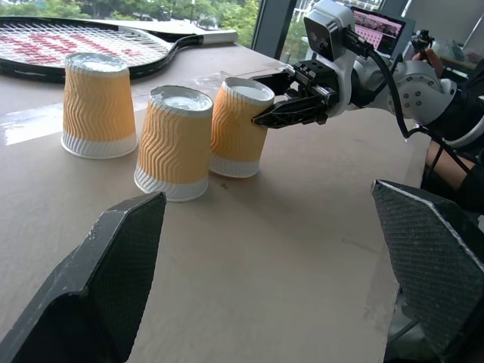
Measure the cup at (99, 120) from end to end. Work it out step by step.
Real size ≈ 10.0 cm
Edge pixels: (99, 54), (99, 158)
Size in pixels = 158 - 54 = 104 px
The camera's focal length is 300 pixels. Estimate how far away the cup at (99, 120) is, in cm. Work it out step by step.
Distance = focal length * real size / size in pixels = 300 * 10.0 / 104 = 28.8 cm
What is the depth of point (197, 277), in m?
0.223
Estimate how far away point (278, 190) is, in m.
0.335
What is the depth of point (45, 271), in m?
0.196
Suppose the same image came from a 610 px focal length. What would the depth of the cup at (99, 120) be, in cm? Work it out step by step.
Distance = focal length * real size / size in pixels = 610 * 10.0 / 104 = 58.7 cm
